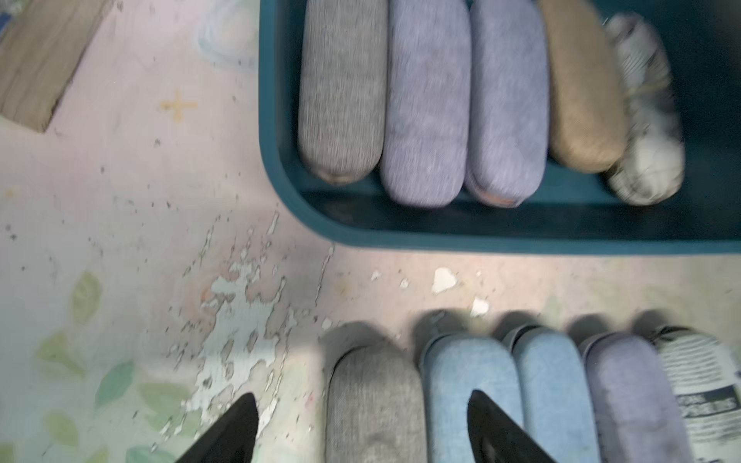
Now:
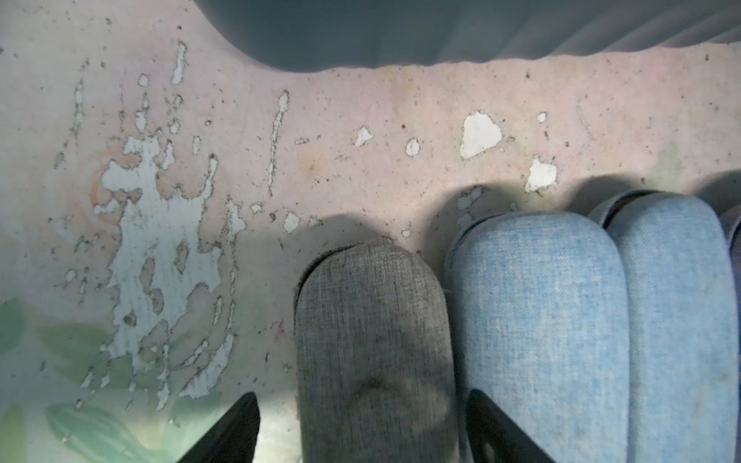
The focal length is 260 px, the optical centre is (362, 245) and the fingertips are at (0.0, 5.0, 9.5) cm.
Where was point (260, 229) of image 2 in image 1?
[306, 326]
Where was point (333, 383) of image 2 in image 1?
[353, 436]
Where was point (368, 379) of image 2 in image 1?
[374, 434]
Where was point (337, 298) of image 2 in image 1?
[359, 379]
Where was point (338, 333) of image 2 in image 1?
[358, 402]
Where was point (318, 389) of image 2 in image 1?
[343, 440]
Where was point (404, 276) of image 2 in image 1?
[399, 368]
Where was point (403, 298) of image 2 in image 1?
[398, 382]
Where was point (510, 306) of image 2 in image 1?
[458, 395]
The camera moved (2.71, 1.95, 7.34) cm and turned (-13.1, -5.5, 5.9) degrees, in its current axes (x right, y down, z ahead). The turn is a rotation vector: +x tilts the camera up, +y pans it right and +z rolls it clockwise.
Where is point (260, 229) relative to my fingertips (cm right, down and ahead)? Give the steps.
In image 1: (306, 326)
Lens distortion: small
Without the rotation = (306, 326) rotated by (13.1, 5.5, -5.9) degrees = (339, 267)
Disparity in x = 339 - 260 = 79 px
Pixels from centre = 339 - 362 = -23 px
Depth = (focal length · move right - pixels from centre · move ahead) / disparity = (260 · 2.71 - (-23) · 7.34) / 79 = (704.6 - (-168.82)) / 79 = 873.42 / 79 = 11.1 cm
Right of the camera = (x - centre x) · depth / focal length = (260 - 362) · 11.1 / 260 = -4.4 cm
Down from the camera = (y - centre y) · depth / focal length = (229 - 245) · 11.1 / 260 = -0.7 cm
From the fingertips = (right, down, depth) - fingertips = (-4.4, -0.7, 11.1) - (0.0, 5.0, 9.5) = (-4.4, -5.7, 1.6) cm
Is that point where the fingertips would close? no
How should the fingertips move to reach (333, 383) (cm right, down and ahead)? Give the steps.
In image 1: (353, 436)
Lens distortion: small
Without the rotation = (353, 436) rotated by (13.1, 5.5, -5.9) degrees = (392, 356)
Disparity in x = 392 - 333 = 59 px
Pixels from centre = 392 - 362 = 30 px
Depth = (focal length · move right - pixels from centre · move ahead) / disparity = (260 · 2.71 - 30 · 7.34) / 59 = (704.6 - 220.2) / 59 = 484.4 / 59 = 8.2 cm
Right of the camera ≈ -0.9 cm
Down from the camera ≈ 4.1 cm
From the fingertips = (right, down, depth) - fingertips = (-0.9, 4.1, 8.2) - (0.0, 5.0, 9.5) = (-0.9, -0.9, -1.3) cm
Is that point where the fingertips would close? maybe
